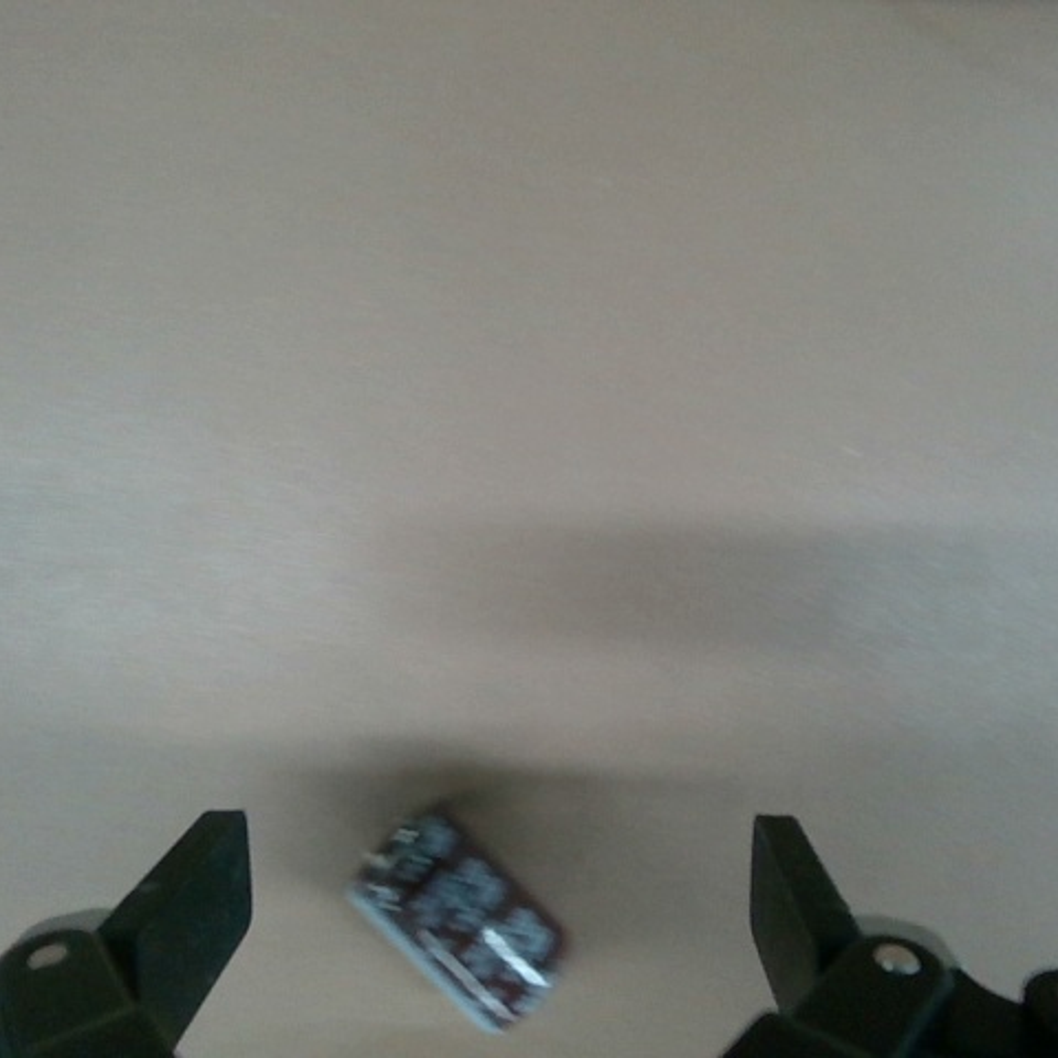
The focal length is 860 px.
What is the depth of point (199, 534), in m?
0.22
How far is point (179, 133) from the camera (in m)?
0.22
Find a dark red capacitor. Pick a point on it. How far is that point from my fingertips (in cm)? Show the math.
Where the fingertips would meet: at (500, 861), depth ≈ 16.4 cm
Dark red capacitor: at (457, 922), depth ≈ 19.1 cm
Forward = object depth - fingertip depth = 19.1 - 16.4 = 2.7 cm
Right of the fingertips ≈ -1.1 cm
Down from the fingertips ≈ 2.4 cm
Distance = √(forward² + right² + down²) = √(2.7² + (-1.1)² + 2.4²) = 3.8 cm
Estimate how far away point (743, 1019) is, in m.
0.22
